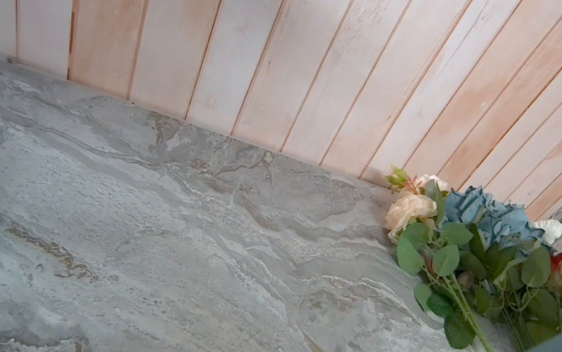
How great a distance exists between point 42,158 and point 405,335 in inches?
15.06

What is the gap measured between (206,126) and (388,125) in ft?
0.888

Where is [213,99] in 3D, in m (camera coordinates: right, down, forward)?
(-0.088, -0.090, 0.514)

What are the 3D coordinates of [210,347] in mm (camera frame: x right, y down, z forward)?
(-54, 124, 276)

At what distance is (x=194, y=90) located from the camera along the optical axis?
504mm

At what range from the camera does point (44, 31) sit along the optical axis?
0.444 metres

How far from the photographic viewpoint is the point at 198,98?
0.510m

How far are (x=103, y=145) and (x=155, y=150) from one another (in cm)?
4.9

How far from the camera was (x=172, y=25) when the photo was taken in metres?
0.459

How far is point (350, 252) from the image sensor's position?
1.426 ft

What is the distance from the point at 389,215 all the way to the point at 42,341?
398 mm

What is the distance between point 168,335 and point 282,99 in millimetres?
341

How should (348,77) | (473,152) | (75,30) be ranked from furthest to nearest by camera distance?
(473,152), (348,77), (75,30)

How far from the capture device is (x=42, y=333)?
9.38 inches

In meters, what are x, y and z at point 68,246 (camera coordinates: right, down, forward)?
(-0.163, 0.052, 0.291)

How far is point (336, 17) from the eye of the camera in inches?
18.92

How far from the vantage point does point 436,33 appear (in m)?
0.508

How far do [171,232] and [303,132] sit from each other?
278 mm

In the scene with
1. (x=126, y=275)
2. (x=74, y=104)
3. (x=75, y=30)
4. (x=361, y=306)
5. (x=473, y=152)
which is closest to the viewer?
(x=126, y=275)

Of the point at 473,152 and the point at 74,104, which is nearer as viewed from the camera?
the point at 74,104

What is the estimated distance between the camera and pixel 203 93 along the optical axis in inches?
19.94

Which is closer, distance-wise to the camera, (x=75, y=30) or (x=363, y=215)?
(x=75, y=30)

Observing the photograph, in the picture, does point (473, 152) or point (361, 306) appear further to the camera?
point (473, 152)
